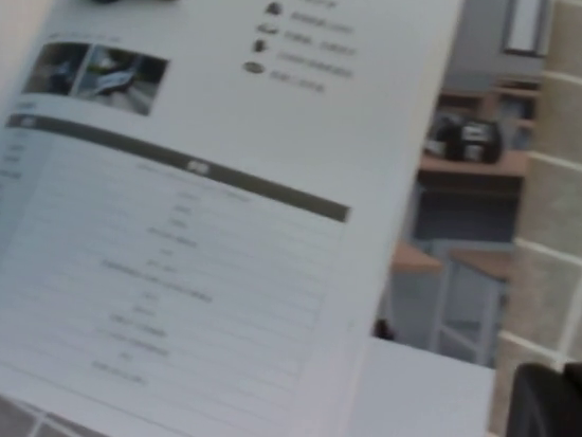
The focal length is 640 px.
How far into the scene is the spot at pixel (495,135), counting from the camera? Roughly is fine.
about 0.27m
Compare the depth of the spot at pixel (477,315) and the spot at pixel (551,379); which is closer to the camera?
the spot at pixel (551,379)
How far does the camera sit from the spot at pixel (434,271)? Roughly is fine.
about 0.25m
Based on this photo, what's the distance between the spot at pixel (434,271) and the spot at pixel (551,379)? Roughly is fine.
about 0.15m
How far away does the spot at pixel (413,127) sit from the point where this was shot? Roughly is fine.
about 0.27m
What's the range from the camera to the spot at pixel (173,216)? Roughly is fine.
about 0.27m
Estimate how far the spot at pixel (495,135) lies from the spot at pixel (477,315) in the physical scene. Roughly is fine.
about 0.08m
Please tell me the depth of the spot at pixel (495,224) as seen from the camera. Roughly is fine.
about 0.26m
